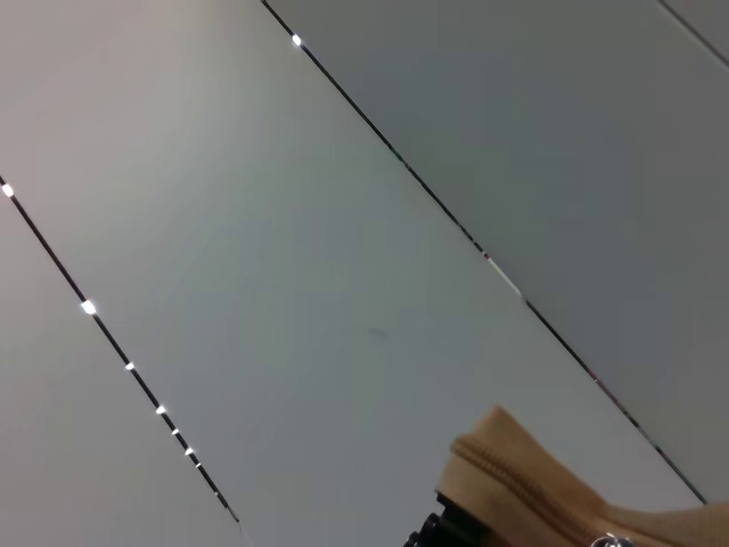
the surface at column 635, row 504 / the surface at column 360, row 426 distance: 31.2 cm
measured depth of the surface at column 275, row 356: 76.7 cm
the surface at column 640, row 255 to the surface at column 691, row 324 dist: 7.9 cm
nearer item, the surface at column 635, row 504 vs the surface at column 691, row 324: The surface at column 691, row 324
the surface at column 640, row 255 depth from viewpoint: 64.8 cm
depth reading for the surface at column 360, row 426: 75.4 cm
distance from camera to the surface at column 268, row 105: 86.3 cm
